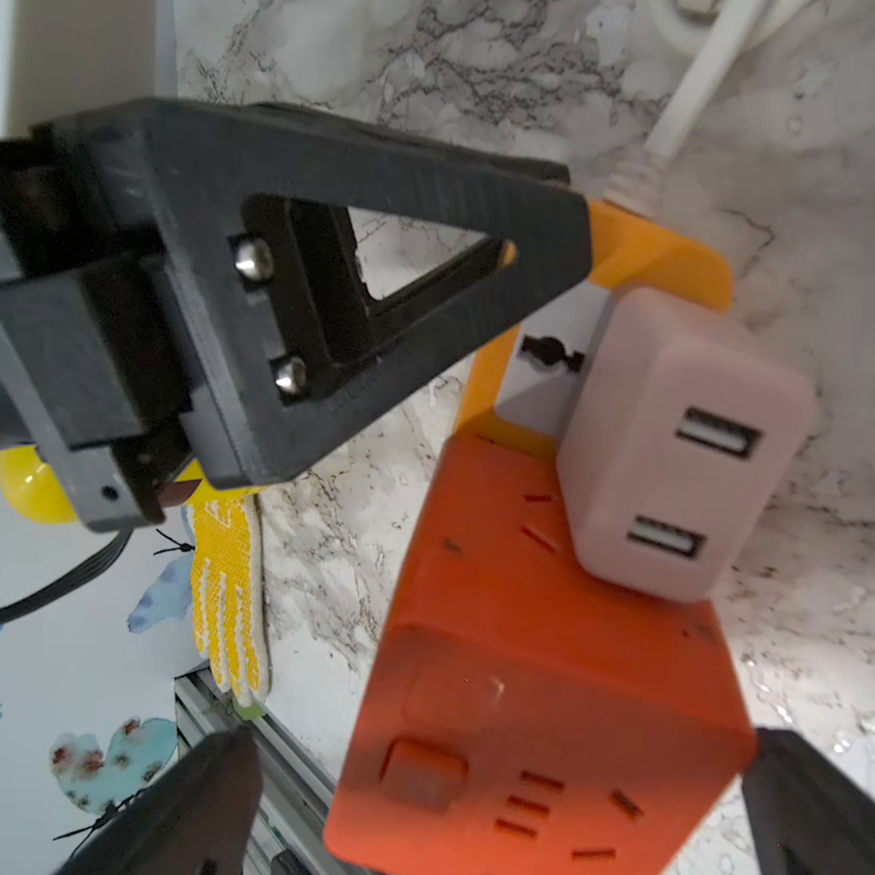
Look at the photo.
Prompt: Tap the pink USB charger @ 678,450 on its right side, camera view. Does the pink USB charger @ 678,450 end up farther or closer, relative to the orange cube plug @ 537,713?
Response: Closer.

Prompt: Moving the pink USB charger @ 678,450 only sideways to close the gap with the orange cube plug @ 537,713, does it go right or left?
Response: Left.

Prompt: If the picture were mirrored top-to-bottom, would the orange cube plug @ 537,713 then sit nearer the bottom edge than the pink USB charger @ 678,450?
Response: No.

